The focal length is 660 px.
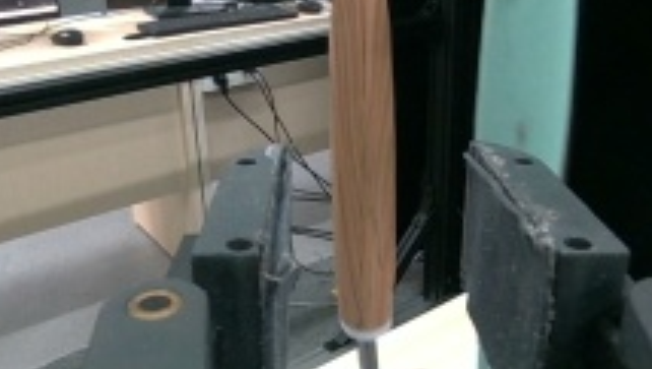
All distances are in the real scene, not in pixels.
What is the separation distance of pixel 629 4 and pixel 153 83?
89.6cm

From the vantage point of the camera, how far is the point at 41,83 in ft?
3.353

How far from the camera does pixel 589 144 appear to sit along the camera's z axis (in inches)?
54.63

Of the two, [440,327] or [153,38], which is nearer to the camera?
[440,327]

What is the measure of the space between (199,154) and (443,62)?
2.246ft

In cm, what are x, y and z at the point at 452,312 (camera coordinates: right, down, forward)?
(13.6, 13.7, 71.9)

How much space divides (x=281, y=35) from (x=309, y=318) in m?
0.782

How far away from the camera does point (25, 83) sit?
40.06 inches

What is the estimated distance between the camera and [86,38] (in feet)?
5.389

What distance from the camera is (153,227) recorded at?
217.6 centimetres

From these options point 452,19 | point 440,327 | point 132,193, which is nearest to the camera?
point 440,327

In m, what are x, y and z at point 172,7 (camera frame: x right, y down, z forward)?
(-0.466, -0.537, 1.978)

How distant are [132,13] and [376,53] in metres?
1.979

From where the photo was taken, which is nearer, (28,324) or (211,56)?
(211,56)

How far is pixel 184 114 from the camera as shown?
1.699 m

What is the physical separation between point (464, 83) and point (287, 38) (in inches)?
18.28

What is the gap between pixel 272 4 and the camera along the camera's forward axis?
6.330ft

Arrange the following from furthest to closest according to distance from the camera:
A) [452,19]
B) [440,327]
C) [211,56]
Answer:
[452,19] → [211,56] → [440,327]

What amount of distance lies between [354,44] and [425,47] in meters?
1.410

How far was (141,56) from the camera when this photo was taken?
1.158 metres

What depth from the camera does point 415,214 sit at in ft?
5.549

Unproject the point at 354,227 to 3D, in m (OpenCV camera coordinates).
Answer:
(0.008, 0.012, 0.183)
